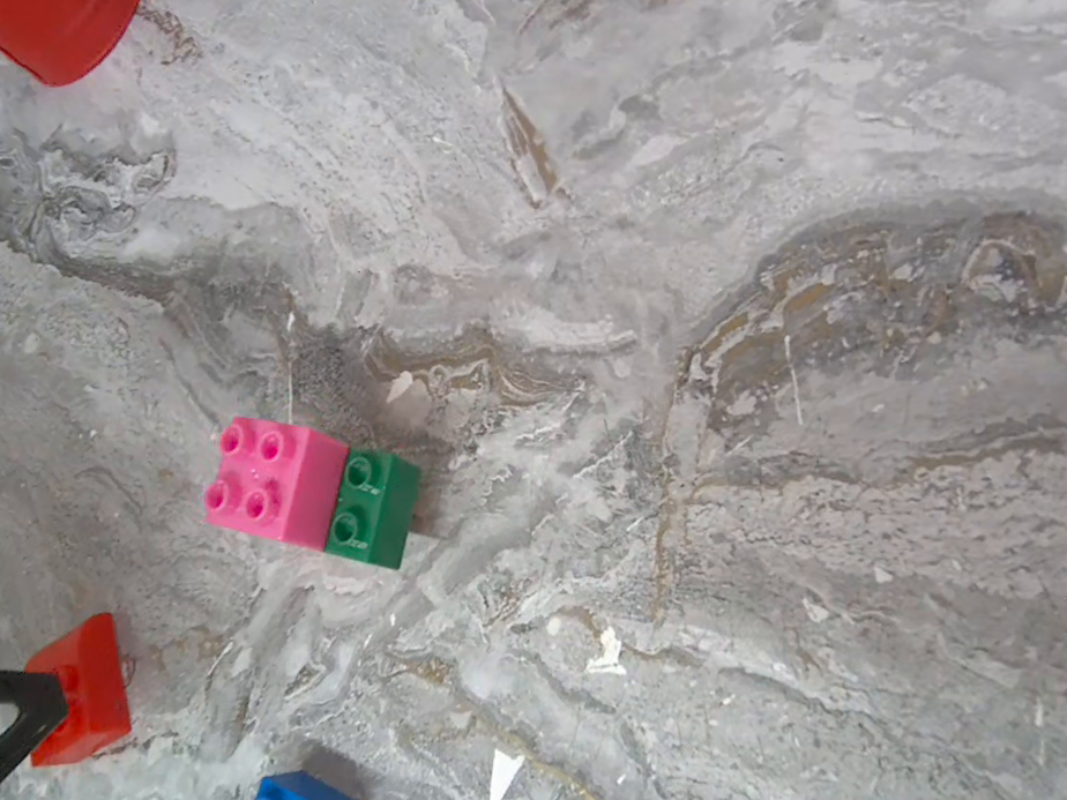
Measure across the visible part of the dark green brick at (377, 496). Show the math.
Real span ~ 3.2 cm
Edges: (362, 561), (387, 454)
Span in the image = sqrt((387 - 362)**2 + (561 - 454)**2) = 110 px
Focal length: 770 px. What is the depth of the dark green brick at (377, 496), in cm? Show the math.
Distance from the camera = focal length * real span / span in the image = 770 * 3.2 / 110 = 22.4 cm
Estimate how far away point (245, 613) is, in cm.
29.7
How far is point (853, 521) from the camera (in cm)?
21.9
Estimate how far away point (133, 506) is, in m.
0.33
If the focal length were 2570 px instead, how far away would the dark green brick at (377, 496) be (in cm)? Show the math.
Distance from the camera = focal length * real span / span in the image = 2570 * 3.2 / 110 = 74.8 cm
